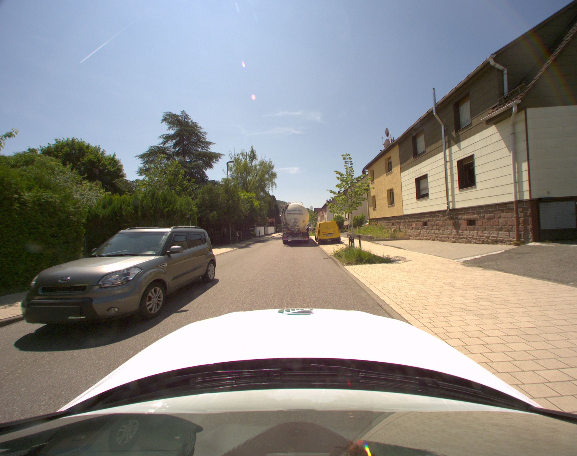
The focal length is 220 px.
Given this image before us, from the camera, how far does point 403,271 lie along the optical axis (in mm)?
6563

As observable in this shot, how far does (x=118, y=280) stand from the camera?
3608mm

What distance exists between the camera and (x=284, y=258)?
10.9m

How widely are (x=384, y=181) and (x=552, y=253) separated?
47.8 ft

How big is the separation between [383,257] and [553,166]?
6.40 meters

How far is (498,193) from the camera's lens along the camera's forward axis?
8.67m

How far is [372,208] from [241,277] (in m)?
20.2

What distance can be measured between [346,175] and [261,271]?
19.1 feet

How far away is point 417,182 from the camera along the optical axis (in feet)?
47.9

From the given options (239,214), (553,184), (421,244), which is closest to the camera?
(553,184)

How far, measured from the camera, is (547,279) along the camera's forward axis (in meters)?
4.90

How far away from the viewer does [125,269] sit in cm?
373

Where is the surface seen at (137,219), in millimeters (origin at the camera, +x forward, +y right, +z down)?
(12066, -8678, -380)

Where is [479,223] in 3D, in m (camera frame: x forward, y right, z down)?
(9.73, 8.41, -0.15)

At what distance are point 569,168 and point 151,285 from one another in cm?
1296

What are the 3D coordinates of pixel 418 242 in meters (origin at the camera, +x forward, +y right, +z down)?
(12.87, 7.51, 0.91)

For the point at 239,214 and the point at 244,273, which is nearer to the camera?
the point at 244,273

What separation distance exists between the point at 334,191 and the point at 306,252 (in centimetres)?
479

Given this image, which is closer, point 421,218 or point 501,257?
point 501,257

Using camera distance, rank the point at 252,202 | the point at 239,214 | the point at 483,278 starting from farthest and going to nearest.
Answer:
the point at 252,202 → the point at 239,214 → the point at 483,278

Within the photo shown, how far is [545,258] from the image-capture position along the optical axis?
19.8ft

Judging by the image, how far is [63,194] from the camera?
21.0ft

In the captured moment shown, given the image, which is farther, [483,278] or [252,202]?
[252,202]
